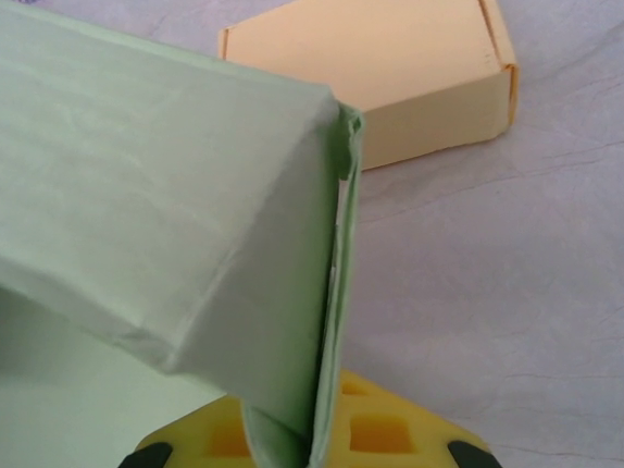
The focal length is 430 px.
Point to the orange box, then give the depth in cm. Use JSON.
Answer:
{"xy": [392, 60], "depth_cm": 20.4}

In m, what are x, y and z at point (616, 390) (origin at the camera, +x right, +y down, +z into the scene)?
(0.111, 0.057, 0.157)

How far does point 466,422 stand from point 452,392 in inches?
0.48

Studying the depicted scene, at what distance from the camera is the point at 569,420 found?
15.8 centimetres

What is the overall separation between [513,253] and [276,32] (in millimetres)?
175

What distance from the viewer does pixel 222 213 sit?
6.4 centimetres

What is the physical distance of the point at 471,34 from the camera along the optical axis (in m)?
0.194

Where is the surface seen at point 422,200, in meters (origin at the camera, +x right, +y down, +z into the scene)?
(0.055, -0.017, 0.216)

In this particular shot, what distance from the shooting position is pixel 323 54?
0.223 metres

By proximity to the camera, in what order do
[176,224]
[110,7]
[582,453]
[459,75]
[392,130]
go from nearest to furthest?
[176,224], [582,453], [459,75], [392,130], [110,7]

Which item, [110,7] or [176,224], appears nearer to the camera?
[176,224]

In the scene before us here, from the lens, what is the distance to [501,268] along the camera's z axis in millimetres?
189

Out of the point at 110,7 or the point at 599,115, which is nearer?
the point at 599,115

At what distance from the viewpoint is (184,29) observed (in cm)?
36.2

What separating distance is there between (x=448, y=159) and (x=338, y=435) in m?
0.181

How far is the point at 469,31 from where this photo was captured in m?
0.195

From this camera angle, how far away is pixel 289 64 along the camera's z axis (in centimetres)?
23.0
